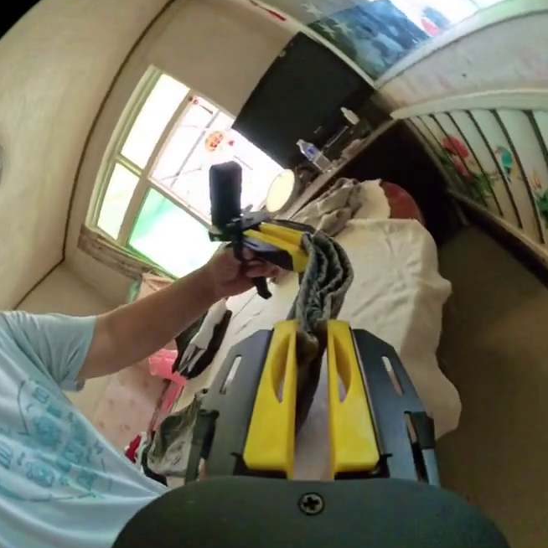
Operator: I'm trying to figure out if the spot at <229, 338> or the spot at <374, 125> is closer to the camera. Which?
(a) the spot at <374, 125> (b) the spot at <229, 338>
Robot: b
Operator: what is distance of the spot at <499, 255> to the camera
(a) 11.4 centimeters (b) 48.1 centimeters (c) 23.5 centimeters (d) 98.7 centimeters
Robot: d
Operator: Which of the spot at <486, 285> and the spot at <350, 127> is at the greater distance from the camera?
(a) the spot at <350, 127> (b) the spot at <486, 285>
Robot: a
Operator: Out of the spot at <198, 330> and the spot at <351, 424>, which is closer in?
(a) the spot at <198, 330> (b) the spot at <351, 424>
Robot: b
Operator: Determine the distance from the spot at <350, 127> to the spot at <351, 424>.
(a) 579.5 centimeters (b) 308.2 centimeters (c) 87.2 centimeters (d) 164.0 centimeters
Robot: d
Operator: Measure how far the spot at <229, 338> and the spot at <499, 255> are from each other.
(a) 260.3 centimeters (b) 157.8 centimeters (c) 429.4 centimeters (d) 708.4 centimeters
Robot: b
